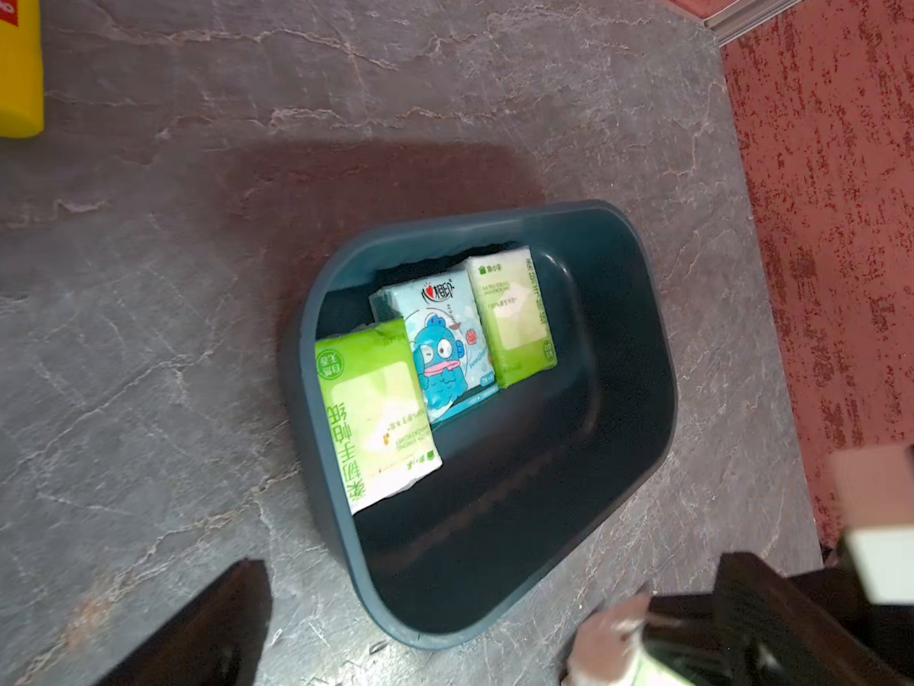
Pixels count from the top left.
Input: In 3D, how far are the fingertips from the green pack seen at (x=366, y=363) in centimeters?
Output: 13.3 centimetres
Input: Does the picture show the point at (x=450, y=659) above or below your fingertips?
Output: below
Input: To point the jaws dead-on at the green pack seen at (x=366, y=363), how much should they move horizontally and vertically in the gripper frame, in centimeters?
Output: 5.7 centimetres to the left, 2.7 centimetres down
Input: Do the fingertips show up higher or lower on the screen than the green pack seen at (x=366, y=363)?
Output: lower
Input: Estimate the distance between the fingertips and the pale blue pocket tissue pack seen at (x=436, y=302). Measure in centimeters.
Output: 16.4 centimetres
